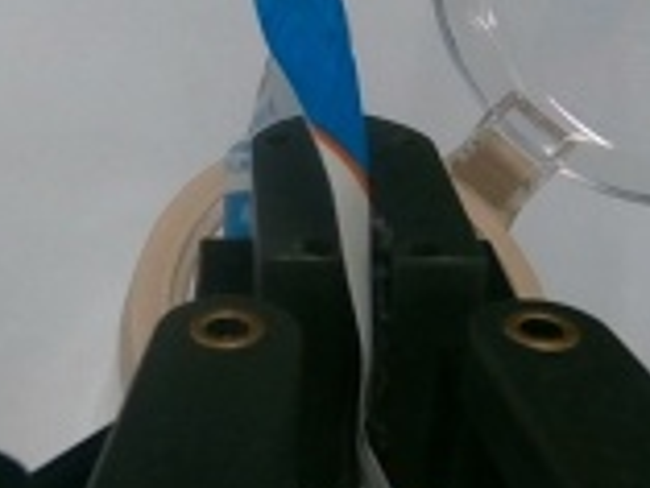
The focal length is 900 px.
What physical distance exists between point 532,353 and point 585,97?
0.105 metres

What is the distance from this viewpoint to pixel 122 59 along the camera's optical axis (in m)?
0.286

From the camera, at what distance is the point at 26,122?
266 millimetres

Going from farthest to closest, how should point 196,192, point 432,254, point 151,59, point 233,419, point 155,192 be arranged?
point 151,59 > point 155,192 > point 196,192 > point 432,254 > point 233,419

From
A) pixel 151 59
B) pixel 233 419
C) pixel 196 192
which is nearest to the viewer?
pixel 233 419

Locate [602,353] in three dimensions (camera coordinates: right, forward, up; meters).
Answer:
(0.023, 0.077, -0.009)

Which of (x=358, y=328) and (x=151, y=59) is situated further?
(x=151, y=59)

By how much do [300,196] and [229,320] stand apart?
0.077 feet

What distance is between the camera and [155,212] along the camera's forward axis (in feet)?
0.869

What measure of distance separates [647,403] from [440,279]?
0.93 inches

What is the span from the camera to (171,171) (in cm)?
27.2

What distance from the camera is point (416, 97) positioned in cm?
31.4

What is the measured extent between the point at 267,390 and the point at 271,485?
1.1 centimetres

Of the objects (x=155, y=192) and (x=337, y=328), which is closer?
(x=337, y=328)

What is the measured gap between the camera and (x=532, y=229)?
303mm

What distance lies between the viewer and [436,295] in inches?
3.49

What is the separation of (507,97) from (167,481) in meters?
0.128

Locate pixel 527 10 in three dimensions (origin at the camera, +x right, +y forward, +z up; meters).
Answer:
(0.037, 0.165, 0.043)

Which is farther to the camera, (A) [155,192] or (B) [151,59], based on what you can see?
(B) [151,59]

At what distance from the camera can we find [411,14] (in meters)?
0.330

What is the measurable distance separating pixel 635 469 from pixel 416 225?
3.7 centimetres

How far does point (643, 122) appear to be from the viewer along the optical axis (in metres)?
0.167

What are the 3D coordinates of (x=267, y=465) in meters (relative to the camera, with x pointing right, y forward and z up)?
(-0.004, 0.063, -0.015)
